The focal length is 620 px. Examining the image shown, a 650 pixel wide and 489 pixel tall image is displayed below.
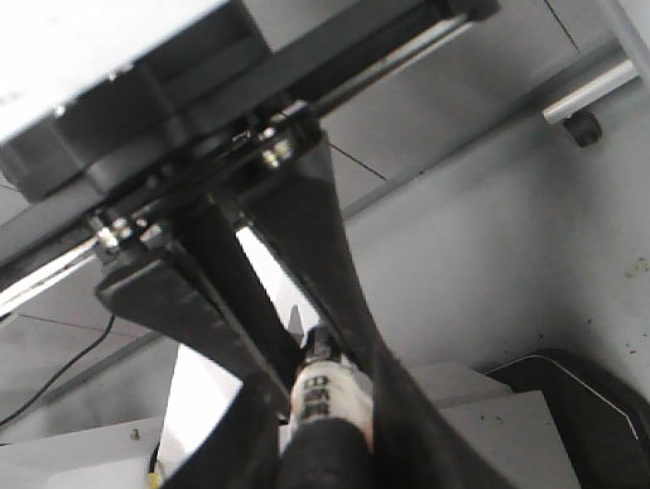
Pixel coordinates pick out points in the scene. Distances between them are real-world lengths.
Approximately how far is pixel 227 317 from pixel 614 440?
32.83 inches

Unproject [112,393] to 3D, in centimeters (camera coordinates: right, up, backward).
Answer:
(-59.9, -42.0, -175.4)

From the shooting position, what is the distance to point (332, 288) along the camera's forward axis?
0.156 meters

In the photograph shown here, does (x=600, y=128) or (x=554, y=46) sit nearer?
(x=554, y=46)

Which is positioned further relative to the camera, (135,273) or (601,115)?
(601,115)

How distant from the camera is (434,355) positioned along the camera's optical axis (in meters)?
1.178

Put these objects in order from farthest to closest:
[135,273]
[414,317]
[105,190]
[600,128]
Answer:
[414,317] → [600,128] → [135,273] → [105,190]

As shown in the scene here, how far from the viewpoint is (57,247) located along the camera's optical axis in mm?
158

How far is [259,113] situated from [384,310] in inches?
45.26

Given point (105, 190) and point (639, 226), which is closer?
point (105, 190)

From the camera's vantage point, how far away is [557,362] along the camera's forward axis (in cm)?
91.9

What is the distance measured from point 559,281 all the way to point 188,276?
3.371 ft

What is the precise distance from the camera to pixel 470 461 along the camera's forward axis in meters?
0.080

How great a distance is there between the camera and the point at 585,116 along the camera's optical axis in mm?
1127

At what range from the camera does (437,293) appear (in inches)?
47.75

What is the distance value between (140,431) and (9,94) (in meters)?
0.608

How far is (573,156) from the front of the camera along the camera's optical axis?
1.130 m

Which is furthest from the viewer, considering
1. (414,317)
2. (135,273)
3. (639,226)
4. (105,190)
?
(414,317)

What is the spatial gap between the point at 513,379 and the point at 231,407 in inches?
35.83

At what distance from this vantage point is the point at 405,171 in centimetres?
128.2

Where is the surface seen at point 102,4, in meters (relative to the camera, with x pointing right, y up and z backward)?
(-0.027, 0.029, -0.076)

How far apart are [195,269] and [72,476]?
490 millimetres

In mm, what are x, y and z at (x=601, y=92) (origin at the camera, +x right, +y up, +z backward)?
(481, 263, -1098)
